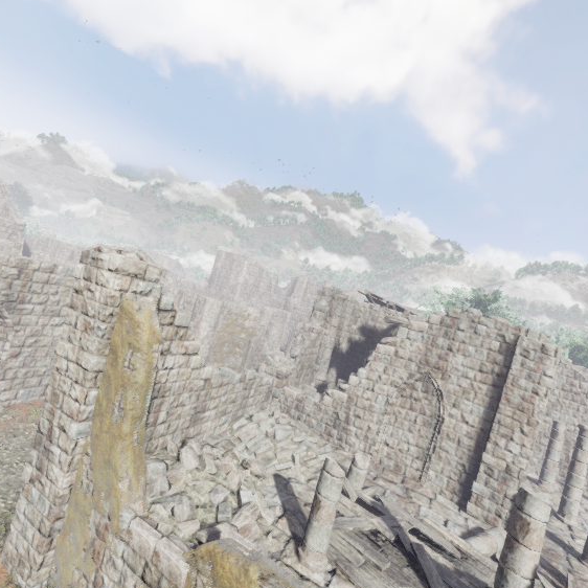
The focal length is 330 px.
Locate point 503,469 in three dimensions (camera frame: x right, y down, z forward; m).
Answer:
(7.22, 6.04, 11.75)

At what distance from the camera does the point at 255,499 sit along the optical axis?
8.70m

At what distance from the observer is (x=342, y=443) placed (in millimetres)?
14534

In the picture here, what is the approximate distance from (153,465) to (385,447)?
9.30 metres

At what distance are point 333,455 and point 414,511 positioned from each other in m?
3.30

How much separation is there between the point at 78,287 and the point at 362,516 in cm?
966

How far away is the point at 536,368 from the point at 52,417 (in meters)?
14.5

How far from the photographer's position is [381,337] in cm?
2426

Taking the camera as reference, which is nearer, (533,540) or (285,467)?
(533,540)

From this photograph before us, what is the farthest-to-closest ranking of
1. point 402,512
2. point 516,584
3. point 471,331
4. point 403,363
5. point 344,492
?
point 403,363
point 471,331
point 344,492
point 402,512
point 516,584

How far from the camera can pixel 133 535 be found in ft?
20.9

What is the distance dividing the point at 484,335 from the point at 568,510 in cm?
815

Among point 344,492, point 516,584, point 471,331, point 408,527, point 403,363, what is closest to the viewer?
point 516,584

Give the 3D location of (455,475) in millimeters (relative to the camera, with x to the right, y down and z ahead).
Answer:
(5973, 6714, 12609)

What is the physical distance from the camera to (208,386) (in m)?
11.5

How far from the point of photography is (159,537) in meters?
6.29

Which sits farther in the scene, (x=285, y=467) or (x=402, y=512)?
(x=285, y=467)

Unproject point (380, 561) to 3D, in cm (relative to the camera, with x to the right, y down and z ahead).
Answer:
(204, 632, 810)

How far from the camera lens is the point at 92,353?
23.5 ft

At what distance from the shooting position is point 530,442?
457 inches

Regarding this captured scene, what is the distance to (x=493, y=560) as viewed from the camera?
9.80m

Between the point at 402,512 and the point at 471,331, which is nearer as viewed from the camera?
the point at 402,512

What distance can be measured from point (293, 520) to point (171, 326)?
20.1 feet
